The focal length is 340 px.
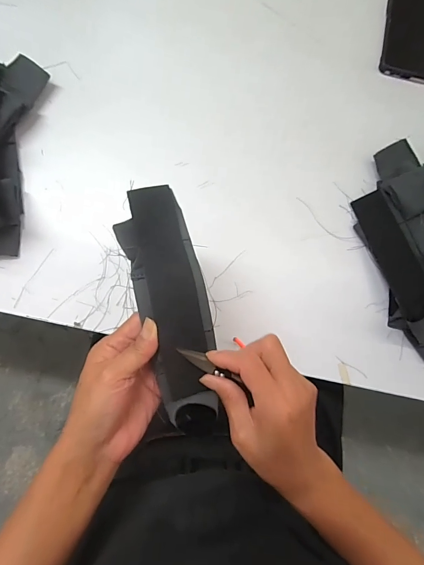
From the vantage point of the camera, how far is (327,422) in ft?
1.625

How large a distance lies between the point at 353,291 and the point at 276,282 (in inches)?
3.90

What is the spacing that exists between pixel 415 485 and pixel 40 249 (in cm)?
144.6

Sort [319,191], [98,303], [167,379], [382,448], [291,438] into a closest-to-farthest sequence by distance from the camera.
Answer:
1. [291,438]
2. [167,379]
3. [98,303]
4. [319,191]
5. [382,448]

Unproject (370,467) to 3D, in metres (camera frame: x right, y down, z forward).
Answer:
(0.584, 0.681, 1.251)

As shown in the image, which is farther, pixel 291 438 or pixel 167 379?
pixel 167 379

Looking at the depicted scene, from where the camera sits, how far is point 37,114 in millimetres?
412

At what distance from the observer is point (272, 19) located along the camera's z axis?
0.469m

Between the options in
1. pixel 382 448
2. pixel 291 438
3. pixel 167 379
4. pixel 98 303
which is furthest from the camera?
pixel 382 448

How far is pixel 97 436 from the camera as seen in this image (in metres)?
0.243

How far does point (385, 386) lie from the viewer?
42.4cm

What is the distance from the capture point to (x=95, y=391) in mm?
245

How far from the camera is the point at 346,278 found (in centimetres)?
42.7

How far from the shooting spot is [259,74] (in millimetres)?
473

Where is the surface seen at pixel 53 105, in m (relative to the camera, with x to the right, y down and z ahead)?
(-0.195, -0.219, 0.419)

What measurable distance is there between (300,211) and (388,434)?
3.721 feet

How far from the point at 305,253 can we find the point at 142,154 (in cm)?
24.5

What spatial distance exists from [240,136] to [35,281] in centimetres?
32.9

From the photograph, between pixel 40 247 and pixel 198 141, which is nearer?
pixel 40 247

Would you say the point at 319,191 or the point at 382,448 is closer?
the point at 319,191

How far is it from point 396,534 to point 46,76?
0.585 meters

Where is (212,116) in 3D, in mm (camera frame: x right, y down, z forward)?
(1, -233, 471)

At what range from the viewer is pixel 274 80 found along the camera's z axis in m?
0.477
